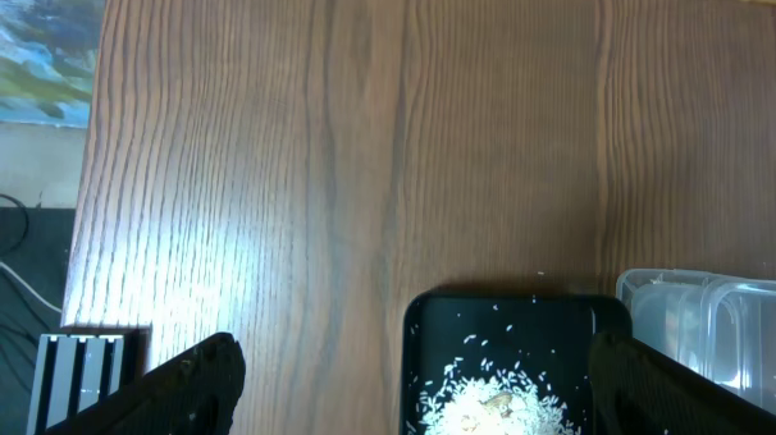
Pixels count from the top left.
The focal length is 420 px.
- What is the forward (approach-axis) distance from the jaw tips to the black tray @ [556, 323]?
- approximately 21.6 centimetres
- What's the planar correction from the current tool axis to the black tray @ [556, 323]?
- 12.8 centimetres to the right, 18.3 centimetres down
